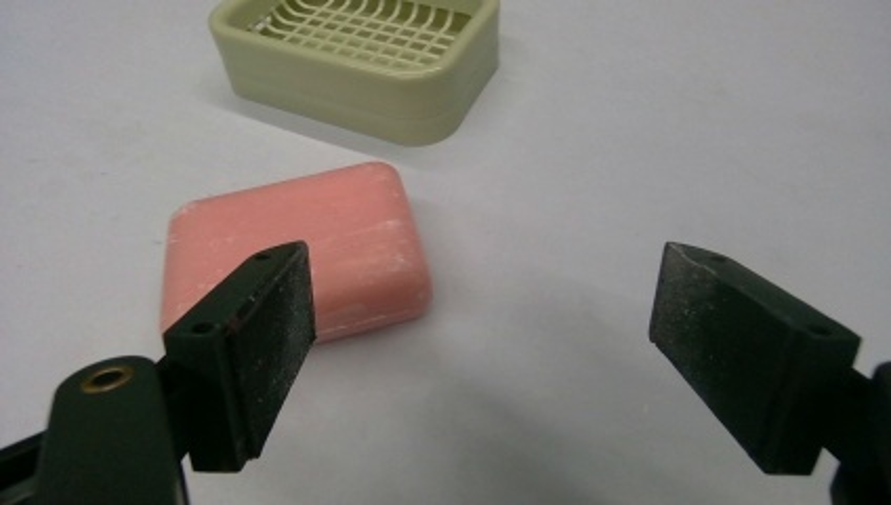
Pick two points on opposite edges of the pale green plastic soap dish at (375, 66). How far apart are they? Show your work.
Real span: about 12.4 cm
Opposite edges: (228, 72), (492, 72)
Span in the image = 492 - 228 = 264 px
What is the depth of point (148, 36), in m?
0.259
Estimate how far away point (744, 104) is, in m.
0.210
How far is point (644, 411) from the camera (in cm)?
13.4
